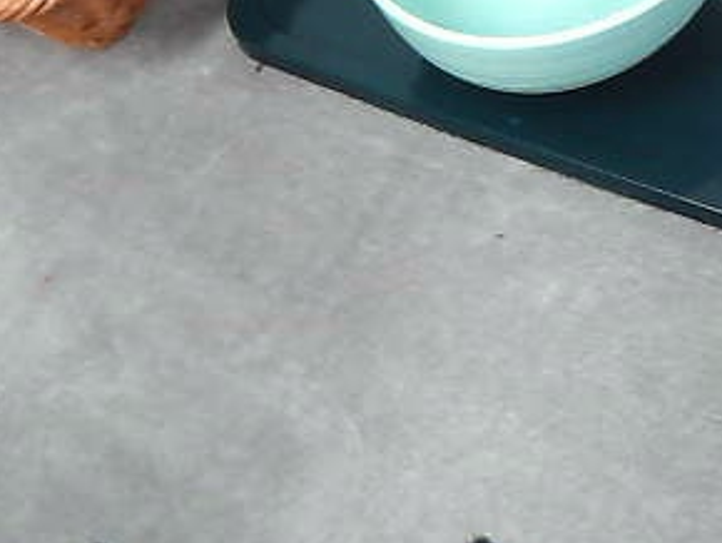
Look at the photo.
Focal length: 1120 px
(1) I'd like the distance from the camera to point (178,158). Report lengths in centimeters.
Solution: 40.8 cm from the camera.
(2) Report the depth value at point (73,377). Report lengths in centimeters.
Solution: I'd estimate 37.5 cm.
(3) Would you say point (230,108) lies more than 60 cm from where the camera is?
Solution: no
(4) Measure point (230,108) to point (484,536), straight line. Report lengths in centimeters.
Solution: Roughly 18.5 cm.
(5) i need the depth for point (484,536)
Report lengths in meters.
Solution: Looks like 0.318 m.
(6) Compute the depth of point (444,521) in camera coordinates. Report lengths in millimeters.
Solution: Approximately 322 mm.
